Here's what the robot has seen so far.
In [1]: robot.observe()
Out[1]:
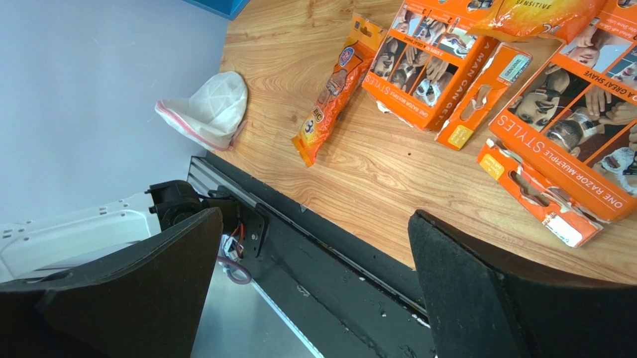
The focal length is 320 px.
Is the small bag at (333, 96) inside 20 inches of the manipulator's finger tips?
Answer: Yep
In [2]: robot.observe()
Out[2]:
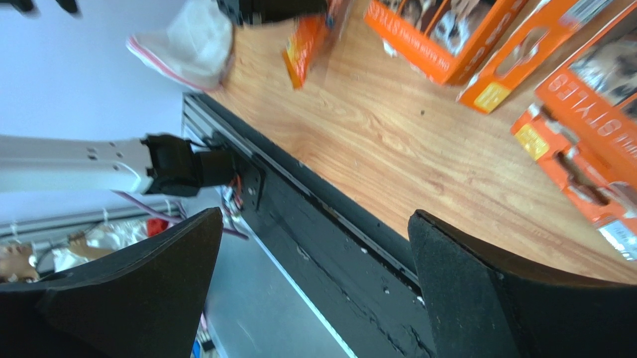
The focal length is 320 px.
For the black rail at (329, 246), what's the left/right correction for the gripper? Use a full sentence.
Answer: To line the gripper up with the black rail at (329, 246), it needs to move 0.7 inches to the right.
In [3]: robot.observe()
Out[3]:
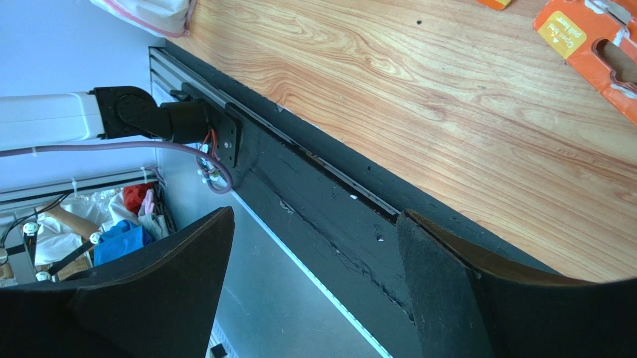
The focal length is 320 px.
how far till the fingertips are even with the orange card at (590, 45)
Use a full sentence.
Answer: Along the tool axis, the orange card at (590, 45) sits beyond the tool tip by 2.3 inches.
